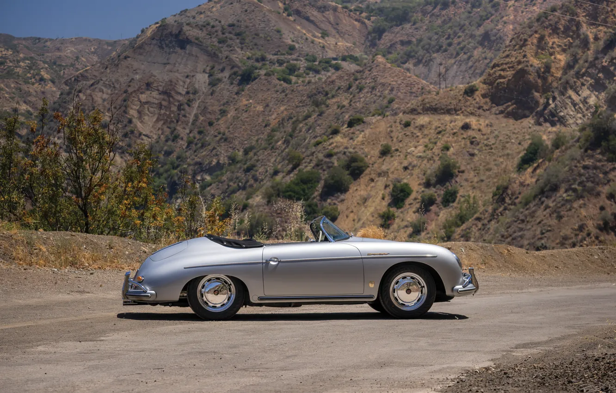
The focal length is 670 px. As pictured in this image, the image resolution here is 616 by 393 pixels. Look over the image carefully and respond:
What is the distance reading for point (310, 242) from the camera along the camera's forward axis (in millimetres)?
9234

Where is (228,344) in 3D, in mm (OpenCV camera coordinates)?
(-821, 1534, 6961)

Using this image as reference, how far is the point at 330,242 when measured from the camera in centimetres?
908

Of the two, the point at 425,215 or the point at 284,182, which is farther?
the point at 284,182

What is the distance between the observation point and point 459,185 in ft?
219

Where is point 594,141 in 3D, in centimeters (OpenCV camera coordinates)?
(2075, -398, 4878)

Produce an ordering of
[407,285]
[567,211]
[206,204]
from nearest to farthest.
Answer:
[407,285]
[206,204]
[567,211]

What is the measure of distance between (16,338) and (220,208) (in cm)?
1543

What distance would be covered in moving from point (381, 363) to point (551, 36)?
79477mm

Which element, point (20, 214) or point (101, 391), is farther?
point (20, 214)

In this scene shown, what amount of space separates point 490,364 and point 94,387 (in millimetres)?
3363

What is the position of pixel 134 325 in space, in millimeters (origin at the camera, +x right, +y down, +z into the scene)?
(-2157, 1604, 8375)

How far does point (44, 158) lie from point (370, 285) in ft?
47.7

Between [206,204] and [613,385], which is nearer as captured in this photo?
[613,385]

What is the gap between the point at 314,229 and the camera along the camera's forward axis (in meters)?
9.53

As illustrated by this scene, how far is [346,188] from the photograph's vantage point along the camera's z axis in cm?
7369

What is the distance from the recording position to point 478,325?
872cm

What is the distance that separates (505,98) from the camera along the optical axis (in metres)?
77.2

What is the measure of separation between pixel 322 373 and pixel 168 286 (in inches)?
140

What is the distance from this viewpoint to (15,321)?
28.5ft

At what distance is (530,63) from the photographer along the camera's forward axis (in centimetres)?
7594

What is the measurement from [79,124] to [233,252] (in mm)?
12714

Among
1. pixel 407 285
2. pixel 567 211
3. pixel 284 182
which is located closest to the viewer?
pixel 407 285
